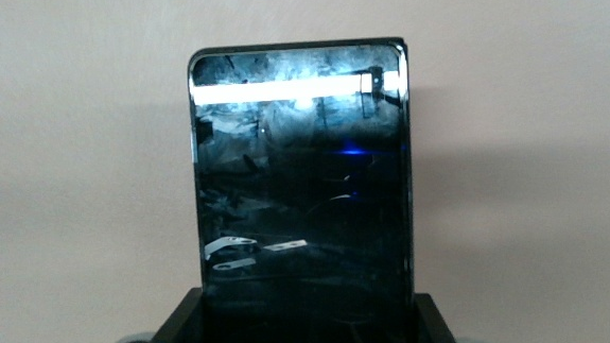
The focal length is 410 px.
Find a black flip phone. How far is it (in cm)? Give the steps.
Position in the image: (302, 126)
Endpoints: (200, 233), (410, 222)
Size in pixels = sqrt((410 - 200)^2 + (233 - 222)^2) = 210 px
True size: about 7.2 cm
Depth = focal length * true size / size in pixels = 410 * 7.2 / 210 = 14.1 cm
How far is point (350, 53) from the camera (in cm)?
13.2
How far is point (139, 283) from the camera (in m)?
0.23
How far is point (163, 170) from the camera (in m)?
0.23
